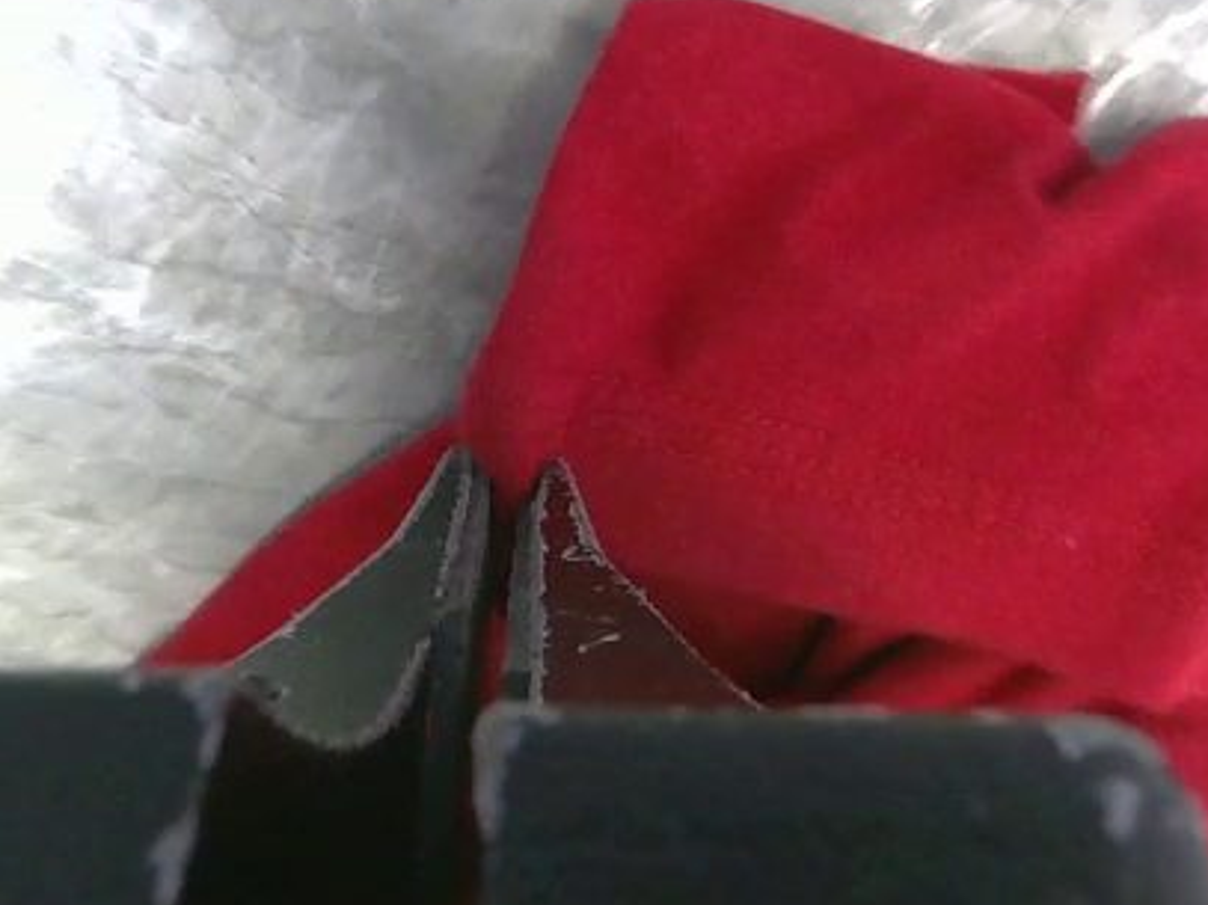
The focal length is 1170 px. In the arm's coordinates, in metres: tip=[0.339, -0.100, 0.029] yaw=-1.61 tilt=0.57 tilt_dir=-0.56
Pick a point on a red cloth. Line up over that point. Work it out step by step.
Red cloth: pixel (1138, 440)
Where the gripper would land: (500, 450)
Gap right in the image ≈ 0.093 m
Gap up in the image ≈ -0.004 m
Image right, in the arm's axes = (cos(yaw), sin(yaw)) = (cos(-1.61), sin(-1.61)) = (-0.039, -0.999)
Image up, in the arm's axes = (-sin(yaw), cos(yaw)) = (0.999, -0.039)
Move = gap right × image right + gap up × image up = 0.093 × (-0.039, -0.999) + (-0.004) × (0.999, -0.039) = (-0.008, -0.093) m
New position = tip + move = (0.339, -0.100) + (-0.008, -0.093) = (0.331, -0.193) m
Length of the move = √((-0.008)² + (-0.093)²) = 0.093 m
Lined up already (within 0.02 m)? 0.093 ≥ 0.02, so no
